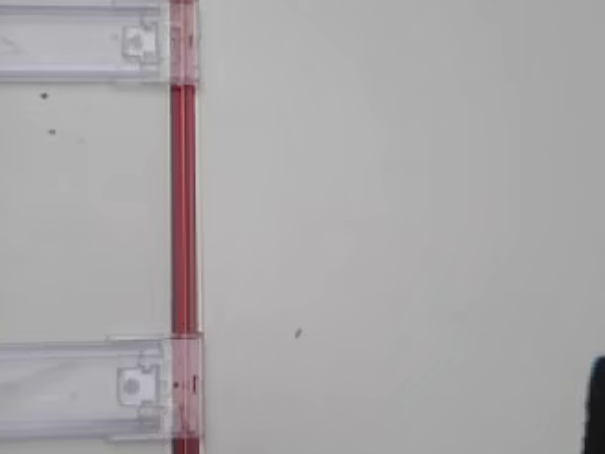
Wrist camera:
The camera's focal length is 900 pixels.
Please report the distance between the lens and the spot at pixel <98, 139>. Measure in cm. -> 36.3 cm
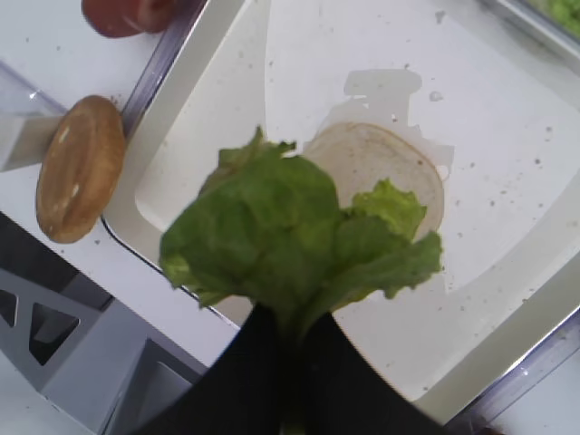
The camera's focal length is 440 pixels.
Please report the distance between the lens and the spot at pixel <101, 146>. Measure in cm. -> 23.1 cm
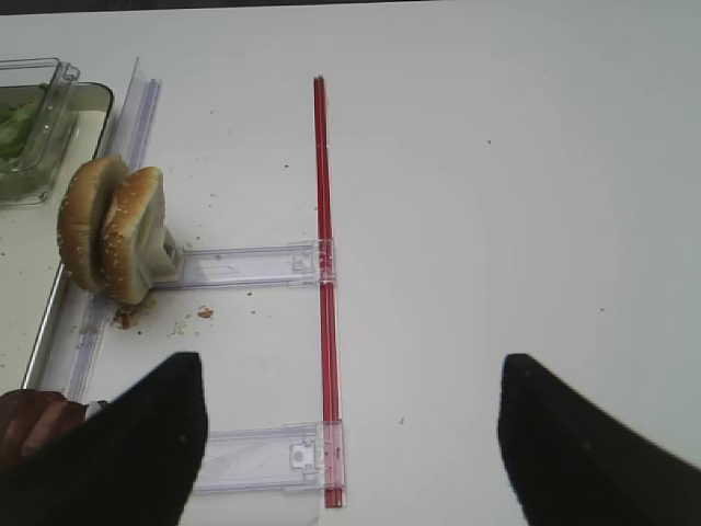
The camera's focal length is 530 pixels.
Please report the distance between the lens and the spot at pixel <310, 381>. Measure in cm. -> 35.1 cm
